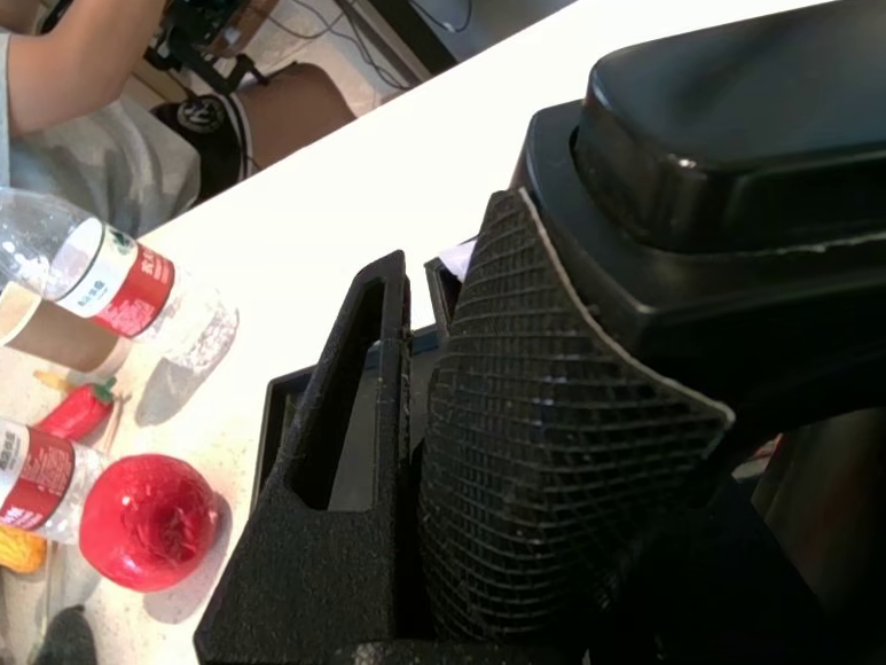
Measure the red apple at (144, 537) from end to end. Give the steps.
True span ≈ 7.7 cm
Edges: (125, 588), (174, 458)
Span in the image = √((174 - 125)² + (588 - 458)²) = 139 px
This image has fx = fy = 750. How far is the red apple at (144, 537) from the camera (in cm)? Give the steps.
Depth = focal length · true span / span in the image = 750 · 7.7 / 139 = 41.5 cm
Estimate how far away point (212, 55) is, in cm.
108.4
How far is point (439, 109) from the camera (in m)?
0.522
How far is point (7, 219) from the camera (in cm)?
45.4
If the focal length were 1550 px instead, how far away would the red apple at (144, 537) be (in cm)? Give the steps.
Depth = focal length · true span / span in the image = 1550 · 7.7 / 139 = 85.9 cm
